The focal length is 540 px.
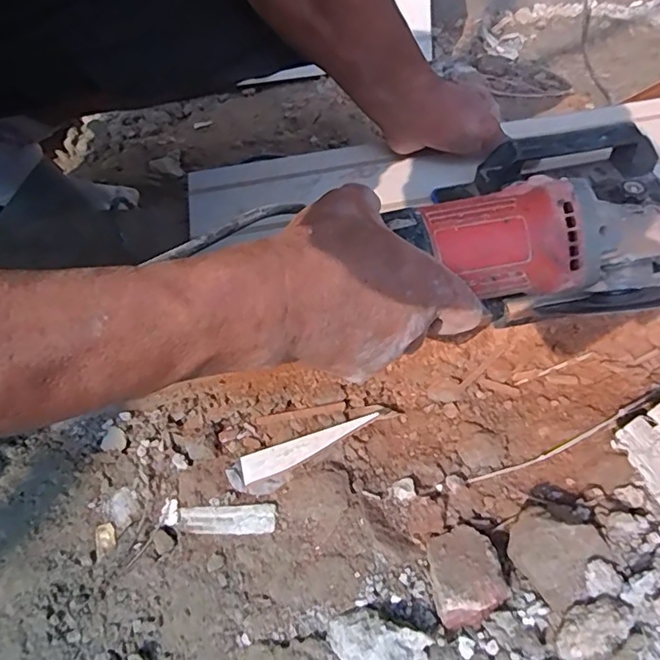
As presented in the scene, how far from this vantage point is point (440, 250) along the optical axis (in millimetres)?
295

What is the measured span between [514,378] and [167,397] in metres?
0.29

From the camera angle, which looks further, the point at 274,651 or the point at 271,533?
the point at 271,533

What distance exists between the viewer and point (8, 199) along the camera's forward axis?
540 millimetres

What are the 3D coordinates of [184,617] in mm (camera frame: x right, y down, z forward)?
(-98, 194, 361)

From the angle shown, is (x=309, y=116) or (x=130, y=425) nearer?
(x=130, y=425)

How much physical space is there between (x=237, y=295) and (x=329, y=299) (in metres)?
0.04

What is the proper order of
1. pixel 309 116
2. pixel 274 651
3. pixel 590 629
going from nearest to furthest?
pixel 590 629 → pixel 274 651 → pixel 309 116

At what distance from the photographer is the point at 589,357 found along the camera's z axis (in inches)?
18.14

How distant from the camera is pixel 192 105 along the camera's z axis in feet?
2.67

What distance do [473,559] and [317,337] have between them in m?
0.20

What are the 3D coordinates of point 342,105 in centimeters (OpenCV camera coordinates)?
(1.7, -31.5, 75.5)

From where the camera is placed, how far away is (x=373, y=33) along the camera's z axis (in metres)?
0.37

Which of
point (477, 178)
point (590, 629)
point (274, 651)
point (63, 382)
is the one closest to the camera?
point (63, 382)

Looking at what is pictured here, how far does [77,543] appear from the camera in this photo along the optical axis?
0.40 metres

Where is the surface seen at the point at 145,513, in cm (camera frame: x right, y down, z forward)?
(-14.3, 14.2, 41.4)

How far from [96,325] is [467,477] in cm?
29.7

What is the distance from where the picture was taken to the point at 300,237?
0.24 m

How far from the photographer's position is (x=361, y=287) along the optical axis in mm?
246

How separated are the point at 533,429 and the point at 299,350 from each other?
0.25m

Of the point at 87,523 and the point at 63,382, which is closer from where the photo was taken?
the point at 63,382

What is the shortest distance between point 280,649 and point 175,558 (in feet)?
0.34

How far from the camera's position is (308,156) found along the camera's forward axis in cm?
48.8
